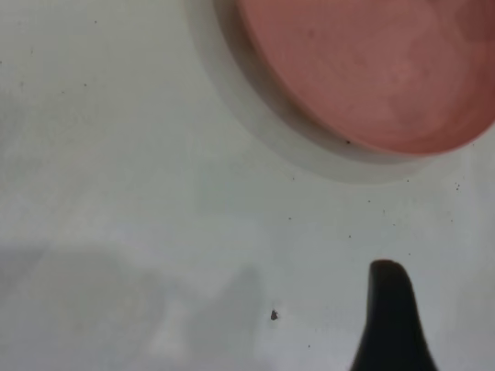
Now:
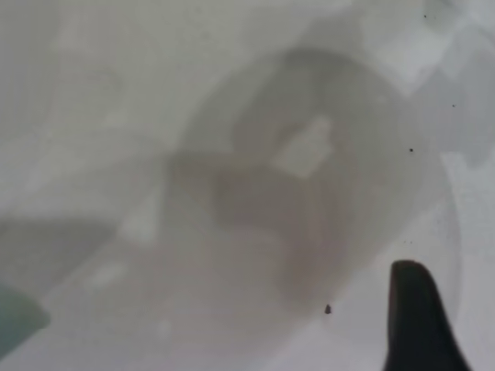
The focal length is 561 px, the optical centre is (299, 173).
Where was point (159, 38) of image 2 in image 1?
[65, 54]
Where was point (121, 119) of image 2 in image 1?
[32, 144]
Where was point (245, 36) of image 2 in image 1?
[160, 42]
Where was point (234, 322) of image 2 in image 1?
[177, 339]
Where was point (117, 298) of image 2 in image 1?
[46, 331]
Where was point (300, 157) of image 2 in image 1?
[233, 161]
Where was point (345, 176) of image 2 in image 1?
[283, 175]
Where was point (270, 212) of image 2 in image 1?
[205, 221]
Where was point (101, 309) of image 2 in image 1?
[30, 343]
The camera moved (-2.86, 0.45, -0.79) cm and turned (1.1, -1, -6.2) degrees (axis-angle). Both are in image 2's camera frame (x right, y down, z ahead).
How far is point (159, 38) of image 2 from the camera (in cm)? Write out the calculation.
In image 1: (65, 54)
Lens distortion: small
With the camera's turn undone = (65, 54) rotated by (-1.1, 1, 6.2) degrees = (91, 42)
Parallax in x = 91 - 159 = -68 px
Pixels from centre = 91 - 299 = -208 px
Depth = (focal length * move right - pixels from centre * move ahead) / parallax = (561 * (-2.86) - (-208) * (-0.79)) / (-68) = (-1604.46 - 164.32) / (-68) = -1768.78 / (-68) = 26.0 cm
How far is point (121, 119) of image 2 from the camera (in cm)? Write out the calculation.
In image 1: (32, 144)
Lens distortion: small
With the camera's turn undone = (32, 144) rotated by (-1.1, 1, 6.2) degrees = (48, 127)
Parallax in x = 48 - 121 = -73 px
Pixels from centre = 48 - 299 = -251 px
Depth = (focal length * move right - pixels from centre * move ahead) / parallax = (561 * (-2.86) - (-251) * (-0.79)) / (-73) = (-1604.46 - 198.29) / (-73) = -1802.75 / (-73) = 24.7 cm
